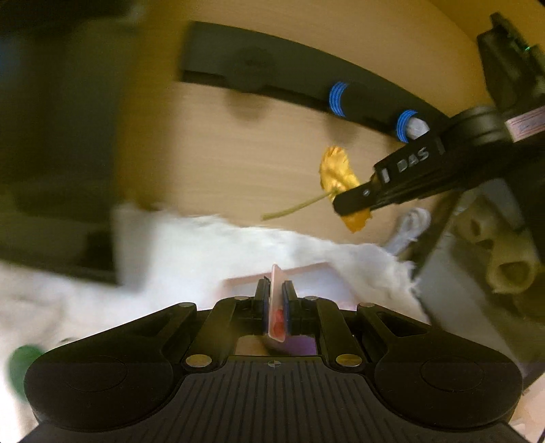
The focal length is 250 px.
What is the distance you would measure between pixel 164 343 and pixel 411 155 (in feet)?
0.482

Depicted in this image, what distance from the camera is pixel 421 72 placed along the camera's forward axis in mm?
306

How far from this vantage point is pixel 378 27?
10.20 inches

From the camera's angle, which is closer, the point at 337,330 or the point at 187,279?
the point at 337,330

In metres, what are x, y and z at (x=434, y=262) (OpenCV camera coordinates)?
(0.325, 0.074, 0.449)

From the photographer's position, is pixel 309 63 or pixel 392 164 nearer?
pixel 392 164

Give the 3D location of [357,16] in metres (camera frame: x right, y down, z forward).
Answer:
(0.111, -0.288, 0.247)

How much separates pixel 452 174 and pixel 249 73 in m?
0.248

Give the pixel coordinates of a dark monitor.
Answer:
[58, 136]

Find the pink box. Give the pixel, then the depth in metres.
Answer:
(300, 276), 0.356 metres

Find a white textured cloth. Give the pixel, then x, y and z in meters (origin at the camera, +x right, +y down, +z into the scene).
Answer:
[204, 245], at (-0.092, 0.024, 0.320)

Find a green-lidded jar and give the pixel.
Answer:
(24, 365)

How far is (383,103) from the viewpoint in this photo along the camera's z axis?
31.8cm

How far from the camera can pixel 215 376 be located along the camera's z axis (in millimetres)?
54

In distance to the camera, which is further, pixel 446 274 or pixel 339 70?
pixel 446 274

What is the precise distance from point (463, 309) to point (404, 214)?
0.221 m

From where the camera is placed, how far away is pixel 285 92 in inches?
11.39

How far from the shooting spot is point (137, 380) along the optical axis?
47 millimetres

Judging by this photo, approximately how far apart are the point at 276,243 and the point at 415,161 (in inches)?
10.97

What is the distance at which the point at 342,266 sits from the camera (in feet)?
1.435

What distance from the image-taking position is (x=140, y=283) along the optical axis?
0.276 m
